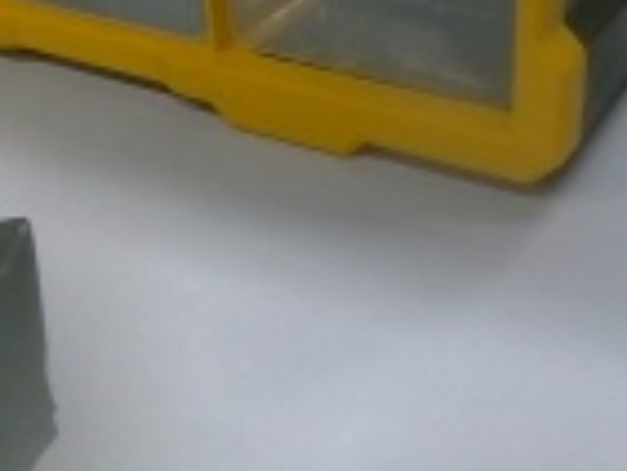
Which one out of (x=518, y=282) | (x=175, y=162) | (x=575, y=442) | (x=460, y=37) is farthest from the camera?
(x=175, y=162)

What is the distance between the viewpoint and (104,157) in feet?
1.15

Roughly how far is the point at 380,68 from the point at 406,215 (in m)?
0.05

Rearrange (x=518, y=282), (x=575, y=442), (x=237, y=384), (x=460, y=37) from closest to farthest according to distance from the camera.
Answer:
(x=575, y=442), (x=237, y=384), (x=518, y=282), (x=460, y=37)

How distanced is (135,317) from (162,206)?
5.6 cm

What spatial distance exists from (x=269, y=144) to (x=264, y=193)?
0.03 meters

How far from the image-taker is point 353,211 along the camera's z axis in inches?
12.24

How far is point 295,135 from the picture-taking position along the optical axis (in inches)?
13.51

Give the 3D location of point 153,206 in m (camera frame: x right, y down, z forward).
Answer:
(-0.051, -0.010, 0.323)

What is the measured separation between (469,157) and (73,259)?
126mm

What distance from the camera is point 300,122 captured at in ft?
1.11

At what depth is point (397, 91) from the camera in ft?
1.06

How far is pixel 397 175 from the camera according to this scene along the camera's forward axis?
32.7 cm

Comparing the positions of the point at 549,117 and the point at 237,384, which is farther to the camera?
the point at 549,117

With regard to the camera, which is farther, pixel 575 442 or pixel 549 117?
pixel 549 117

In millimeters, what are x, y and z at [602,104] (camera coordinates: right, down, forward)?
(98, -44, 317)

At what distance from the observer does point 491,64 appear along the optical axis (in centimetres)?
29.8

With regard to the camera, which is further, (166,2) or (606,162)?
(166,2)

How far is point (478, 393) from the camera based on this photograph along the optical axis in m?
0.24

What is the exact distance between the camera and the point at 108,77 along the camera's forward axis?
0.40 meters

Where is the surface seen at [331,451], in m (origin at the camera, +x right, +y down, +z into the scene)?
(0.005, 0.051, 0.231)

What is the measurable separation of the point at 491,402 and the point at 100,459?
9.5 centimetres

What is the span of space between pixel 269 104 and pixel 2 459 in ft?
0.86
